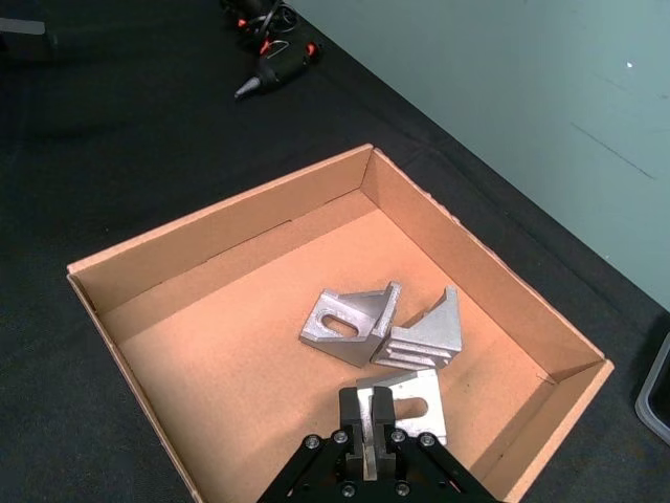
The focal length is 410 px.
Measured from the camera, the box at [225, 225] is 24.0 cm away.
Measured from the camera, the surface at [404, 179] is 27.8 cm away.
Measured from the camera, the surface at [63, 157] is 27.6 cm away.
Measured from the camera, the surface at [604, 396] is 25.2 cm away.
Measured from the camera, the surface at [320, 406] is 21.2 cm away.
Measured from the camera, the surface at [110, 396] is 19.5 cm away.
